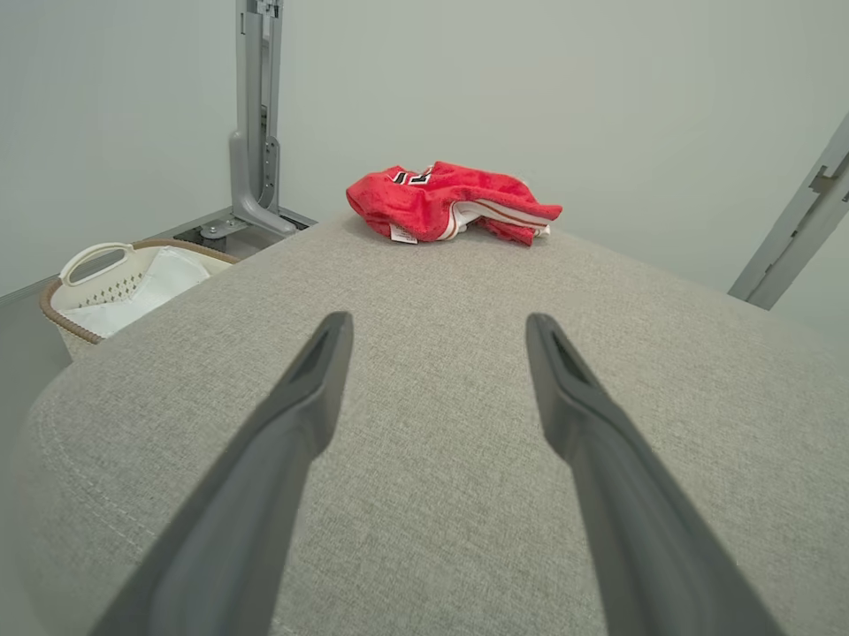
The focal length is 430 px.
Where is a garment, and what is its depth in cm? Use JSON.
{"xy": [431, 201], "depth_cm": 39.7}
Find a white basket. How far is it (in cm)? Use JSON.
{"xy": [109, 285], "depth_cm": 65.4}
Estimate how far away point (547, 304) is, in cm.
35.9
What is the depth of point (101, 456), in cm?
20.7
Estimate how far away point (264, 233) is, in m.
1.013
